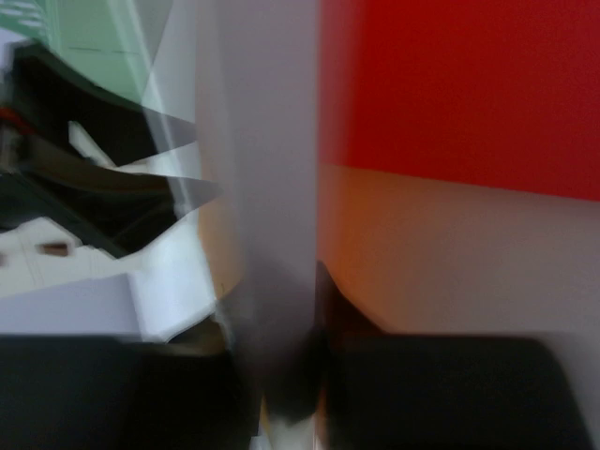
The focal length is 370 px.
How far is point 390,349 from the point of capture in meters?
0.033

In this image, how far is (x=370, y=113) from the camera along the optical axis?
14.8cm

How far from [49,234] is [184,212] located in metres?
0.372

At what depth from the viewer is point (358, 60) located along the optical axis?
14.6cm

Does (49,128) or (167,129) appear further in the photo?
(167,129)

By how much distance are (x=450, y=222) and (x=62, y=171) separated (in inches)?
7.25

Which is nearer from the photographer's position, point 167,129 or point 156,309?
point 167,129

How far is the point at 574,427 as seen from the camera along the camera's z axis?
0.029 metres

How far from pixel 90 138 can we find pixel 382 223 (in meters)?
0.219

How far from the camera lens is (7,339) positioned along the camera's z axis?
0.034 m

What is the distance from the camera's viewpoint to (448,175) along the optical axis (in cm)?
12.5

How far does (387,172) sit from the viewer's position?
0.147 metres

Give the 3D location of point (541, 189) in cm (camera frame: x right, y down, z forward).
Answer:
(6.5, -0.9, 10.1)

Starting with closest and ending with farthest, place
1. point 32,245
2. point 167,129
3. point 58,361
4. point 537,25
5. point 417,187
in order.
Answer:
point 58,361
point 537,25
point 417,187
point 167,129
point 32,245

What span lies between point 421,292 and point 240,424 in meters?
0.089

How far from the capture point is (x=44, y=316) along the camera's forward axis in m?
0.752

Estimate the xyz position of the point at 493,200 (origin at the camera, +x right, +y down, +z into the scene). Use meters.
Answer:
(0.057, -0.007, 0.113)
